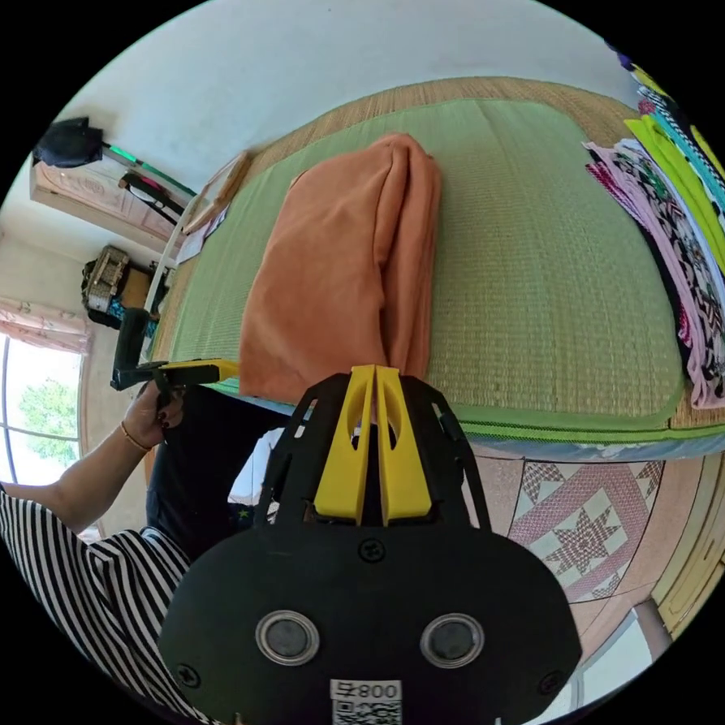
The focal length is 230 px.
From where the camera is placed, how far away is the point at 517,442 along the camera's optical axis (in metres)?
0.170

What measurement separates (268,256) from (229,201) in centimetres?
71.2

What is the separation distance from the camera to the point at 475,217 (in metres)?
0.231

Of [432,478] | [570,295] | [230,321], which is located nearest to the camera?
[432,478]

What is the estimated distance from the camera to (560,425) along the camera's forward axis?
5.84 inches

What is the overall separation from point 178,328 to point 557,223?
956 mm

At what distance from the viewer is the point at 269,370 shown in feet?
0.893

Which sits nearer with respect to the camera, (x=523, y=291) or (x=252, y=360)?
(x=523, y=291)

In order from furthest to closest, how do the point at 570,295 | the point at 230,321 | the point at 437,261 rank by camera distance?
the point at 230,321 → the point at 437,261 → the point at 570,295

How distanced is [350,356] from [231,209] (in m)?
0.810

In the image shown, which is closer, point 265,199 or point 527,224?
point 527,224

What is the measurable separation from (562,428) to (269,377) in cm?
32.1

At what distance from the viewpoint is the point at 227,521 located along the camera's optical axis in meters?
0.316

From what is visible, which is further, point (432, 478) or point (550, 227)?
point (550, 227)

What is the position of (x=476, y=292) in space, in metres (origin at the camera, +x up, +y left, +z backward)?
(0.074, -0.117, -0.214)

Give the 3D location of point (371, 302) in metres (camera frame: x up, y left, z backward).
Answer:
(0.054, -0.008, -0.203)

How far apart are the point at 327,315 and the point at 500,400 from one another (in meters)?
0.181

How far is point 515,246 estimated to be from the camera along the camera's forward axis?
201mm

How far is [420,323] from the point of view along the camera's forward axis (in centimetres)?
20.8

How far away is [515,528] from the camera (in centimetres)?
50.2

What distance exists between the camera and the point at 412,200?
0.719 ft

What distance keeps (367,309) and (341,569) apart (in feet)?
0.618

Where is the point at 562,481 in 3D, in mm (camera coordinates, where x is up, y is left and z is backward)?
(-357, -607, -467)
